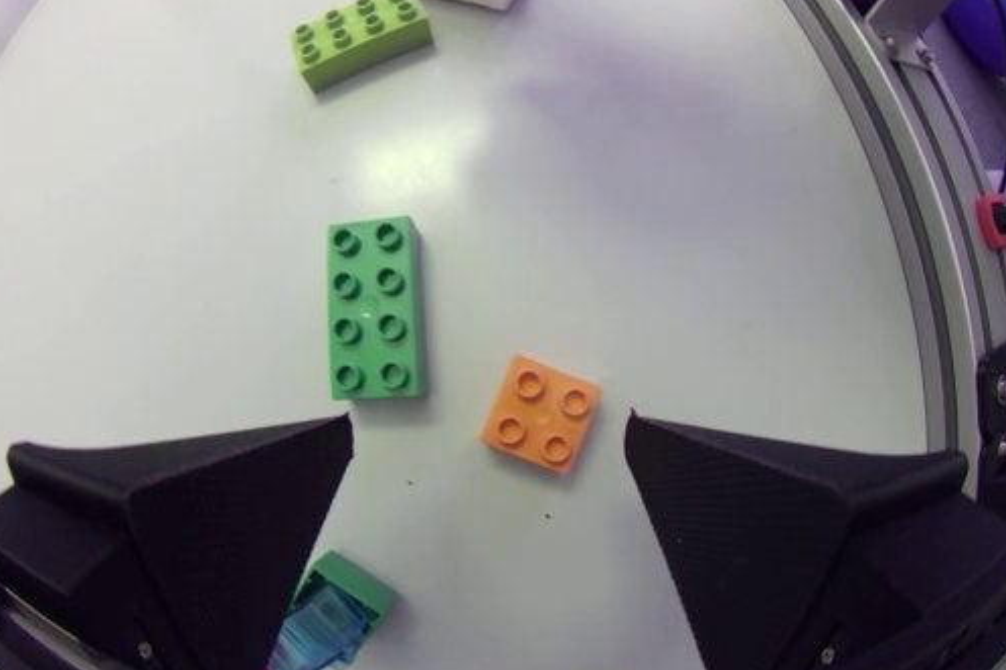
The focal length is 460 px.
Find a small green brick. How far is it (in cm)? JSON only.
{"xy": [369, 31], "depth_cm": 17.4}
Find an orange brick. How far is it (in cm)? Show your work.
Position in the image: (543, 405)
Endpoints: (498, 397), (584, 432)
Apparent size = sqrt((584 - 498)^2 + (432 - 397)^2) = 93 px
Actual size ≈ 3.1 cm
Depth = focal length * actual size / apparent size = 460 * 3.1 / 93 = 15.3 cm
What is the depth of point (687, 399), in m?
0.160
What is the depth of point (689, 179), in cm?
17.5
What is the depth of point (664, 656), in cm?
14.1
